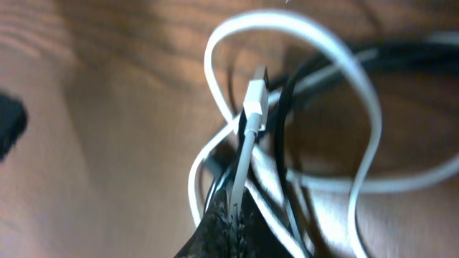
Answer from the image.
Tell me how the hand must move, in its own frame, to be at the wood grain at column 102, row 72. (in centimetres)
9.3 cm to the left, 3.8 cm up, 10.1 cm forward.
